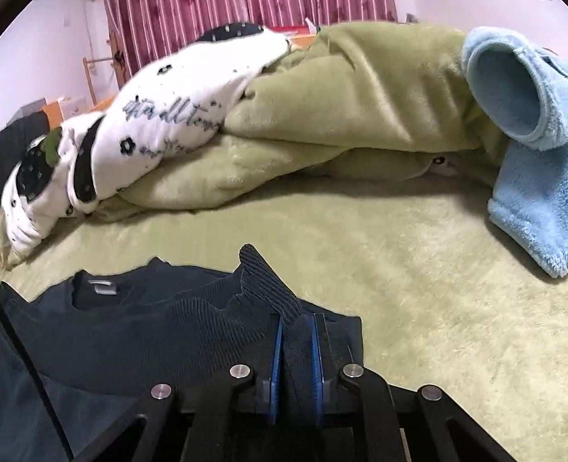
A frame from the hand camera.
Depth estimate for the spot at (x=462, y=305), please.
about 6.8in
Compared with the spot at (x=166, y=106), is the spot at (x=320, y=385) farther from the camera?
no
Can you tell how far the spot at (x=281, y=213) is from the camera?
about 12.5in
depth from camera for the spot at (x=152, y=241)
about 12.9in
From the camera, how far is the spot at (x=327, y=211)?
about 12.1in
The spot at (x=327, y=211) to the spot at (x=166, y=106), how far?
about 10.2in
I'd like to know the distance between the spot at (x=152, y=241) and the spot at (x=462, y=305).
about 14.7in
